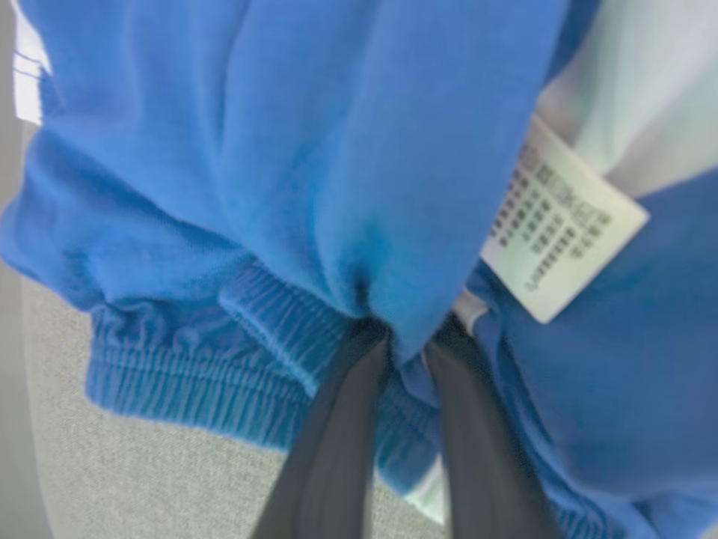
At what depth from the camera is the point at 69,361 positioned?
0.530ft

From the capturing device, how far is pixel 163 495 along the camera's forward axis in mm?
157

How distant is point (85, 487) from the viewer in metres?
0.181

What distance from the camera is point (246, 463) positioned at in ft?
0.438

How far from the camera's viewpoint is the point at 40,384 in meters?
0.174

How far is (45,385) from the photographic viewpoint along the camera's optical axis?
172 millimetres

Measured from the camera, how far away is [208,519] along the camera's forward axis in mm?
150

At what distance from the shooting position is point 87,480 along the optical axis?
0.177 m

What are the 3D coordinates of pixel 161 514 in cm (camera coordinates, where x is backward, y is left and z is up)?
(-16.1, 8.3, -10.3)

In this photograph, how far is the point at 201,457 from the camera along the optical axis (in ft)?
0.464

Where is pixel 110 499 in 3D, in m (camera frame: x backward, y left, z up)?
(-0.174, 0.113, -0.104)

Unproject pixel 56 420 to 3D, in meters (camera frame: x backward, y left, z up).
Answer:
(-0.174, 0.137, -0.068)

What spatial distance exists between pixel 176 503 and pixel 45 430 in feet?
0.263
